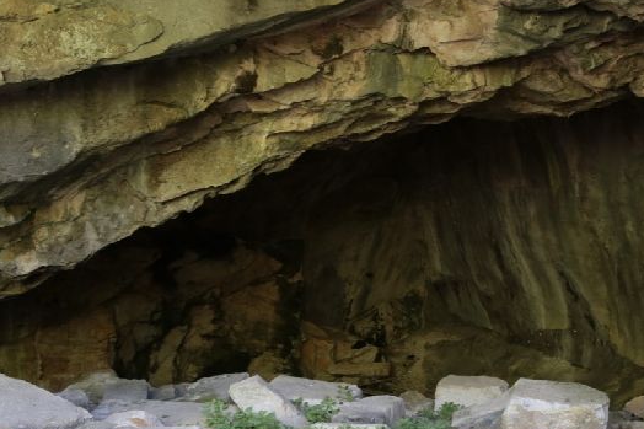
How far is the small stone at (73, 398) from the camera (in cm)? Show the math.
Edge pixels: (60, 391), (90, 407)
Actual size: about 27.8 cm
Size in pixels = sqrt((90 - 60)^2 + (407 - 391)^2) = 34 px
Focal length: about 910 px
Distance = focal length * actual size / size in pixels = 910 * 27.8 / 34 = 744.1 cm
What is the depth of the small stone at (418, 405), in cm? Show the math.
Edge pixels: (403, 403), (433, 403)
Actual size: about 29.2 cm
Size in pixels = 433 - 403 = 30 px
Distance = focal length * actual size / size in pixels = 910 * 29.2 / 30 = 885.7 cm
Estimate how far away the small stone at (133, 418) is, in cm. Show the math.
Edge pixels: (103, 419), (159, 419)
Actual size: about 38.2 cm
Size in pixels = 159 - 103 = 56 px
Distance = focal length * actual size / size in pixels = 910 * 38.2 / 56 = 620.8 cm
